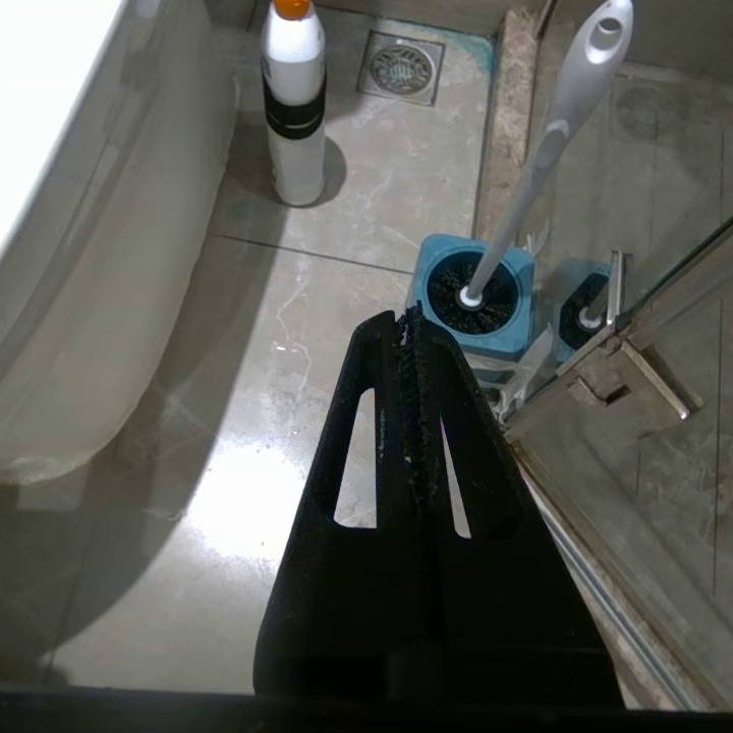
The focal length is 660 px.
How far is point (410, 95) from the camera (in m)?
0.78
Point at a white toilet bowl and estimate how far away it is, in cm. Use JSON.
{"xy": [23, 202], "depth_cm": 30.1}
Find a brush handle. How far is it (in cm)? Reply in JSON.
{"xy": [603, 39], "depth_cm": 30.8}
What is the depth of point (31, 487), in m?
0.63
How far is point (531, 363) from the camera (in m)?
0.52
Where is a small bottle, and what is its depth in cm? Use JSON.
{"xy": [290, 32], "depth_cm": 50.6}
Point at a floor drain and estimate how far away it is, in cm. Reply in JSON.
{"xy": [403, 59], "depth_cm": 79.4}
